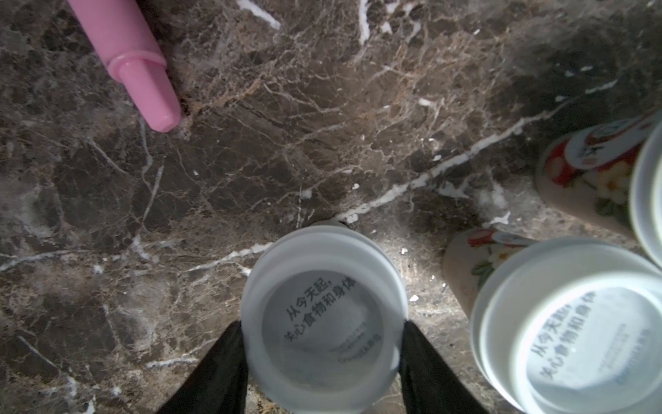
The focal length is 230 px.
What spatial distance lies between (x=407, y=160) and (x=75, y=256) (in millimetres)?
266

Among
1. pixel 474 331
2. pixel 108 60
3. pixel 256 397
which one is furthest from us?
pixel 256 397

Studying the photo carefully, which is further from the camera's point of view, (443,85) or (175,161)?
(175,161)

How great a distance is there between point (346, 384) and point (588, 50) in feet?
0.690

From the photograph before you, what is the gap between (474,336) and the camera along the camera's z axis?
96 mm

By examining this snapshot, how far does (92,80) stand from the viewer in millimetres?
164

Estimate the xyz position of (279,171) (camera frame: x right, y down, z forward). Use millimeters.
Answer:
(-32, -19, 161)

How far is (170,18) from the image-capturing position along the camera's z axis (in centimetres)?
15.3

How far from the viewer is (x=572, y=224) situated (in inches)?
5.82

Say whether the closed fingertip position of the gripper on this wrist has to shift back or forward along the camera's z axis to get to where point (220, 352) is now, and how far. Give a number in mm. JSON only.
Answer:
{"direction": "back", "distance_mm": 20}

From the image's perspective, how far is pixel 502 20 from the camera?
136mm

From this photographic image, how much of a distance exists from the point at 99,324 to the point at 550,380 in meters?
0.298

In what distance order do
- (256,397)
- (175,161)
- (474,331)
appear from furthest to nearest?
(256,397), (175,161), (474,331)

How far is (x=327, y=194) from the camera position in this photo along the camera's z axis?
0.160m

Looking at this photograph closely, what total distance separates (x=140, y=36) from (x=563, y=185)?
251mm

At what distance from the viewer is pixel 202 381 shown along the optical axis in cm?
6.5

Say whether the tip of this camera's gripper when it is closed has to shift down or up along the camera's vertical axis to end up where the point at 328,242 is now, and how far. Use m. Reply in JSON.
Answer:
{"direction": "up", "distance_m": 0.036}

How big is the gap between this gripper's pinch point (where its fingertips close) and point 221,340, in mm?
39

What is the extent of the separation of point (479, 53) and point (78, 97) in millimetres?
273

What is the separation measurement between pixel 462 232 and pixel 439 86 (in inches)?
3.53

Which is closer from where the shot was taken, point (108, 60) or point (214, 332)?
point (108, 60)

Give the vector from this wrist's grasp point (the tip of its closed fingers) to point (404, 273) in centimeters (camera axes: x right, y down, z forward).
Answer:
(5.5, -0.3, 6.7)

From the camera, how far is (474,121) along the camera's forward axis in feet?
0.475

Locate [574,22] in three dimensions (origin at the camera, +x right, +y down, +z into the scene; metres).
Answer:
(0.143, -0.096, 0.132)

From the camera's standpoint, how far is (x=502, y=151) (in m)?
0.146

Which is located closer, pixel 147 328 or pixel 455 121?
pixel 455 121

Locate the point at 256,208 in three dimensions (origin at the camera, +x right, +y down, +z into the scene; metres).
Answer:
(-0.050, 0.005, 0.166)
